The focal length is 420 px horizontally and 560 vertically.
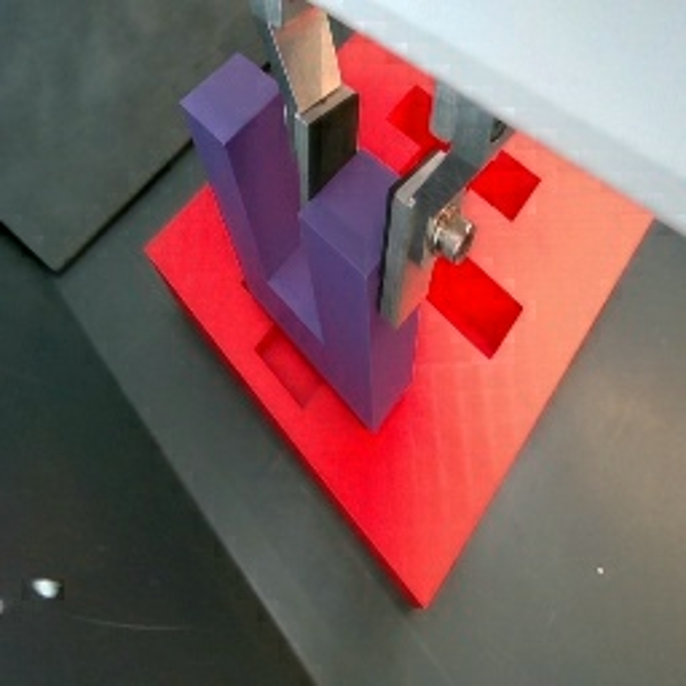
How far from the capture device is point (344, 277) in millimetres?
131

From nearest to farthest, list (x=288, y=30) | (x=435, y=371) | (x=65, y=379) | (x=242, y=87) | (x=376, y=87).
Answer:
(x=288, y=30) → (x=242, y=87) → (x=435, y=371) → (x=65, y=379) → (x=376, y=87)

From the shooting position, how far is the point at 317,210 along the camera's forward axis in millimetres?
131

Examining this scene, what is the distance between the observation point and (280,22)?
108 mm

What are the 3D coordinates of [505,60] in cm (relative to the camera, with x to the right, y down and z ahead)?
(2.5, -3.2, 6.2)

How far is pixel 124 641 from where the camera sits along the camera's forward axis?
16.0 cm

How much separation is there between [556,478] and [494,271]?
4.11 inches

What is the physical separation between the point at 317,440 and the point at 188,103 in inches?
5.23

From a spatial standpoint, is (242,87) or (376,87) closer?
(242,87)

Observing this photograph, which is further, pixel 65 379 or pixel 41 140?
pixel 41 140

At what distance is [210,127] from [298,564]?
188 millimetres

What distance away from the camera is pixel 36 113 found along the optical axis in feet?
1.023

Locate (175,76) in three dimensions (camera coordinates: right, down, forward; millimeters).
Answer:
(-136, -173, 356)

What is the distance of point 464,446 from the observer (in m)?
0.216

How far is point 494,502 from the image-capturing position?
10.11 inches

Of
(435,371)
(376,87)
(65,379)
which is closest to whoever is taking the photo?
(435,371)

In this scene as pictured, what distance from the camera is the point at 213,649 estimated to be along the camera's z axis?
0.633 feet

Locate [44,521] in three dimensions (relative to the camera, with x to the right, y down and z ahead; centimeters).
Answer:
(-11.9, 5.4, 17.0)

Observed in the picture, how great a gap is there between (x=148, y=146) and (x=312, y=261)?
0.279 m

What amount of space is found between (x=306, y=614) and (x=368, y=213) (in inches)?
7.41

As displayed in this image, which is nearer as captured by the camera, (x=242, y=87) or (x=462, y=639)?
(x=242, y=87)

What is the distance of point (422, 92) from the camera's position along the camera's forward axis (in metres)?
0.305

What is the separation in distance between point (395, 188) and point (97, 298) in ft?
0.973
